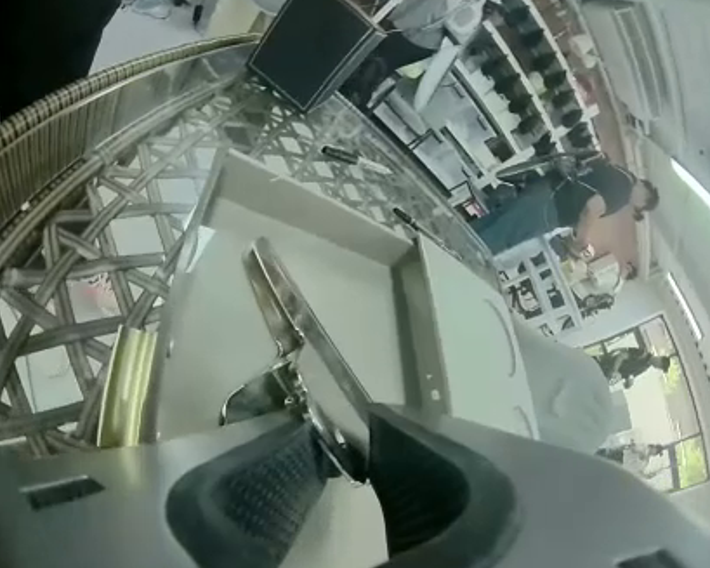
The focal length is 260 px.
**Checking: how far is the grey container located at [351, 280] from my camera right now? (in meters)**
0.191 m.

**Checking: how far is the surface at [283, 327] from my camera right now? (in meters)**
0.131 m.

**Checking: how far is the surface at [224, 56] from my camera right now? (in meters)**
0.212 m.

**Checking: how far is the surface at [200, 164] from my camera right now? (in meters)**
0.158 m.

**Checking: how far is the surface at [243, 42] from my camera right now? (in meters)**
0.243 m.

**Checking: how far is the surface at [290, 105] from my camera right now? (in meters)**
0.251 m.

